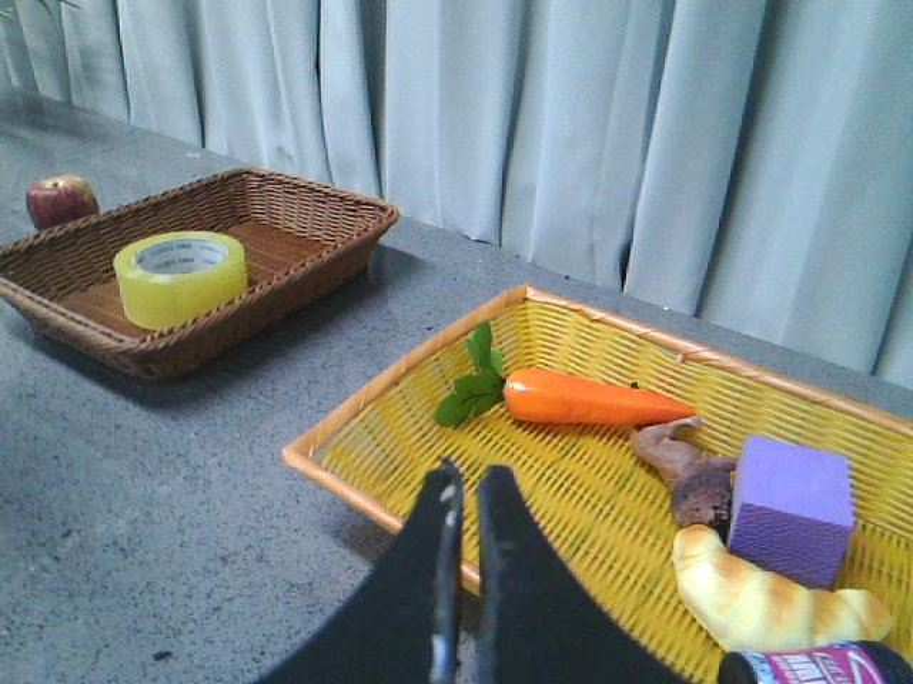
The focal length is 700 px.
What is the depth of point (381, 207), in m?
0.739
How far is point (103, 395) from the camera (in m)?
0.554
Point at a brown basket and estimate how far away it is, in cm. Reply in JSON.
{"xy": [308, 234], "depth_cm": 79.1}
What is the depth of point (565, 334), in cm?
58.4
